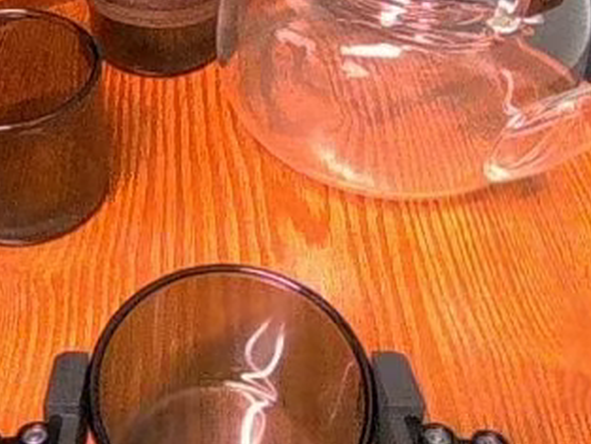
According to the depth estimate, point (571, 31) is 264 mm from the camera.
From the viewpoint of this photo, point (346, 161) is 275 mm away.
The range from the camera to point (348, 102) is 262 mm.
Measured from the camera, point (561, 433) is 240 mm away.
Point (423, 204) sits 297 mm from the camera.
